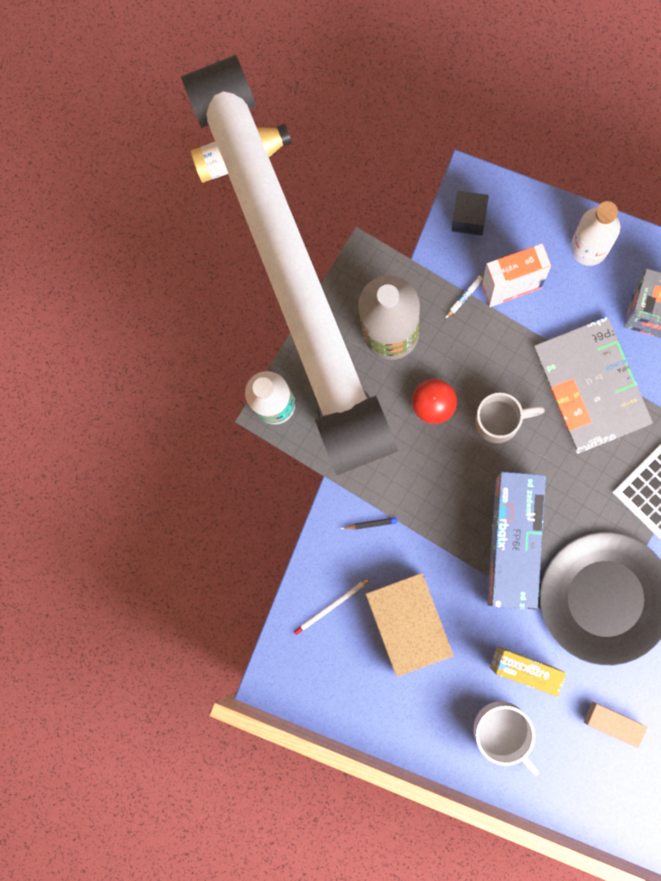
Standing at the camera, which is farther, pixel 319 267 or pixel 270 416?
pixel 319 267

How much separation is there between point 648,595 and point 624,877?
17.01 inches

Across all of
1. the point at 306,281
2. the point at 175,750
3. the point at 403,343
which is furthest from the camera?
the point at 175,750

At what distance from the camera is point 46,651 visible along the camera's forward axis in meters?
3.076

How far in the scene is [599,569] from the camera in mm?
2433

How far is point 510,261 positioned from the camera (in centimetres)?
231.5

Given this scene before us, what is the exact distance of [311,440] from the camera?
248.1 cm

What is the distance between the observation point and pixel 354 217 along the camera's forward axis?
3128mm

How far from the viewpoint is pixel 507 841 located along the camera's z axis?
9.821ft

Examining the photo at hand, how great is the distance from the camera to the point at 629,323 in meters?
2.427

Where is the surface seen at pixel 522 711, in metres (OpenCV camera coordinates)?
(0.297, 0.418, 2.425)

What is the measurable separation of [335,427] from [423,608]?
70.4 centimetres

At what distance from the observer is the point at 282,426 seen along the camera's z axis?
2486mm

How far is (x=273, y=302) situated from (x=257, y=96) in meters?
0.421

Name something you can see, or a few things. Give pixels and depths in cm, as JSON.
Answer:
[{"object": "mug", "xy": [505, 735], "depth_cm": 241.9}]

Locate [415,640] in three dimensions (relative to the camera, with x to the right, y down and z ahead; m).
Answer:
(0.127, 0.301, 2.362)

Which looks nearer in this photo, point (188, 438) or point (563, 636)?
point (563, 636)

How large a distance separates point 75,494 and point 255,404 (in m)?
0.874
